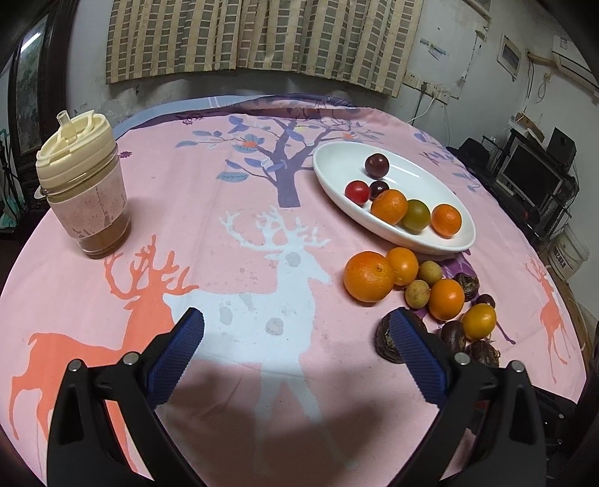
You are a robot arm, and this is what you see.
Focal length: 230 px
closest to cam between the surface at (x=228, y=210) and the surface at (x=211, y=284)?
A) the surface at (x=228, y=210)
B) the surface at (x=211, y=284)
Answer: B
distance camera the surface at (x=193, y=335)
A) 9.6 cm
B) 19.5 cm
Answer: A
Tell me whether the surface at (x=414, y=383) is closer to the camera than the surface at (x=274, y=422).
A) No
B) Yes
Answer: A
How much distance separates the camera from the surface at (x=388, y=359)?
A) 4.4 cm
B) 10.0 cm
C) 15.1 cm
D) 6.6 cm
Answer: C
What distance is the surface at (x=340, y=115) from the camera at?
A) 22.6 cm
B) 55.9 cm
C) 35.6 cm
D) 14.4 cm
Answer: B
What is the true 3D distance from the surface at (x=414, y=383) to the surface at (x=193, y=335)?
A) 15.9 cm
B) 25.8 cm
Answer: A
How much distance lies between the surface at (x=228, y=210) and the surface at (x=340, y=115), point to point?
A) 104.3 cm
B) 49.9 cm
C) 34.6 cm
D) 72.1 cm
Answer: B
